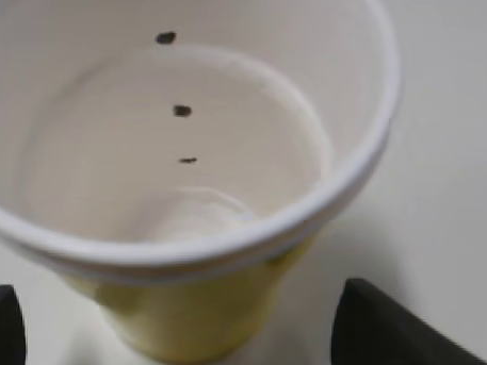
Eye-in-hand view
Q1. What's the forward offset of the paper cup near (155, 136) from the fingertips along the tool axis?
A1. 1.2 in forward.

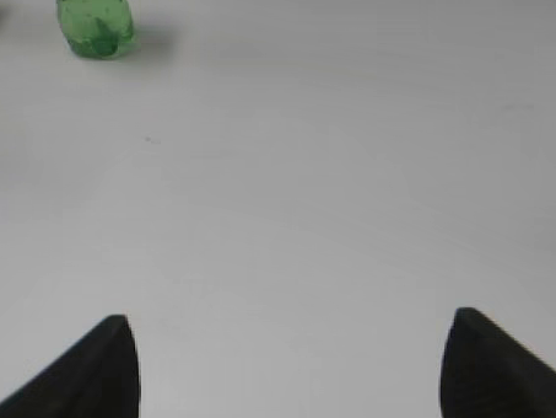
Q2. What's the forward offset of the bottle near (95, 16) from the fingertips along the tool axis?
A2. 16.5 in forward.

